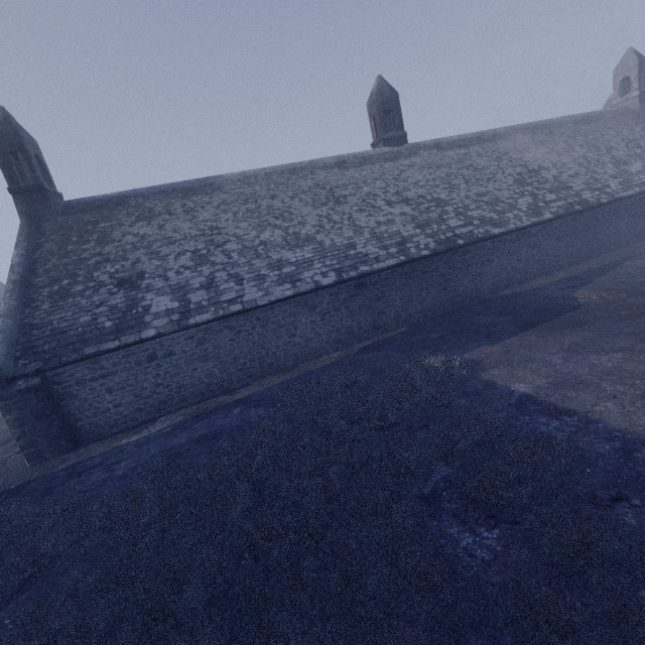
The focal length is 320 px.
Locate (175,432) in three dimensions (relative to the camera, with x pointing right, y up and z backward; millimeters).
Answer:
(-4565, -3435, -10039)

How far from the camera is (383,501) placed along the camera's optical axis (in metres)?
5.00

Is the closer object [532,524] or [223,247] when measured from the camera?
[532,524]

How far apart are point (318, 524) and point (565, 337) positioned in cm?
930

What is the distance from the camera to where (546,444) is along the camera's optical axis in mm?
5367

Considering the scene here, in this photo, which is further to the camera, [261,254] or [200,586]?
[261,254]

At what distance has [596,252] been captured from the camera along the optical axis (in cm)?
1823

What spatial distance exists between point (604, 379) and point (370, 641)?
747cm

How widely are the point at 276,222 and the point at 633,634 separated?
49.2ft

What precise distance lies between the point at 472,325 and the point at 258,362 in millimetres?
8556

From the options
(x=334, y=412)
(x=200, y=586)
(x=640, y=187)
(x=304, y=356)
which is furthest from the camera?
(x=640, y=187)

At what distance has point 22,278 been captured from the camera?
39.3 ft

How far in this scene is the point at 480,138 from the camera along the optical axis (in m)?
21.8

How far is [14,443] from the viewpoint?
12.5 meters

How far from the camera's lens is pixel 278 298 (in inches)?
483

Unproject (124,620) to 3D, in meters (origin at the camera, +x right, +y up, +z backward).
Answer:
(-2.64, -3.97, -4.30)

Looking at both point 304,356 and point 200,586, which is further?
point 304,356

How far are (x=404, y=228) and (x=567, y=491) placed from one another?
492 inches

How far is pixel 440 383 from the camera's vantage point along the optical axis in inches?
333

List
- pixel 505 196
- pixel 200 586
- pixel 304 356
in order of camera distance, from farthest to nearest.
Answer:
pixel 505 196
pixel 304 356
pixel 200 586

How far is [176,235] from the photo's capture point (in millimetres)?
14023

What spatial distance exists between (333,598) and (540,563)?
2.51m

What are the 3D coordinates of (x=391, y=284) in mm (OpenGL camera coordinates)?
(3012, 1649, -14070)
